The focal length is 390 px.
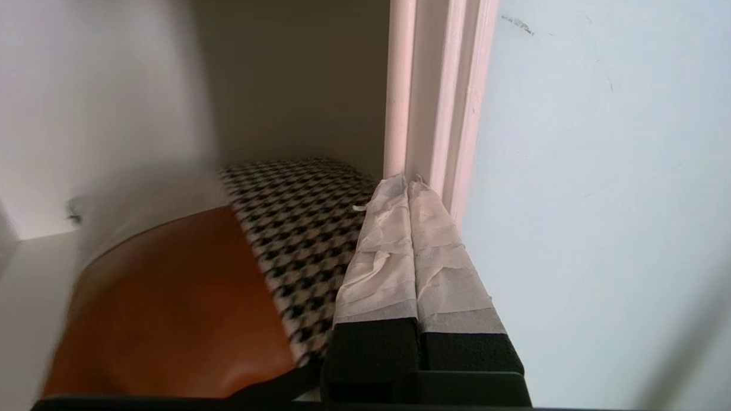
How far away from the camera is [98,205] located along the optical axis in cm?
54.8

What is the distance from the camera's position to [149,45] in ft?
1.537

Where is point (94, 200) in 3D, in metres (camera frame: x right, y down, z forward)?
(-0.384, -0.006, 0.546)

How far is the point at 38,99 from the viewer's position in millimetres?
455

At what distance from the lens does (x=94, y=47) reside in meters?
0.449

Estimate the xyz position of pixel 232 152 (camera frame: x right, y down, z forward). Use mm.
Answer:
(-202, -80, 586)

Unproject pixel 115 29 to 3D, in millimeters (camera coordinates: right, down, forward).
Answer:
(-290, -203, 448)

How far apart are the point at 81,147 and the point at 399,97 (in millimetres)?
529

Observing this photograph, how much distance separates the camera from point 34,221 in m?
0.529

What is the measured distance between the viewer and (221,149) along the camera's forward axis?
0.584 metres

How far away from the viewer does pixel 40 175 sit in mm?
502

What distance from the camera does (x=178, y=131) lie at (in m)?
0.543

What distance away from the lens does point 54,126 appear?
476mm

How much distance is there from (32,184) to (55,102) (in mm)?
121
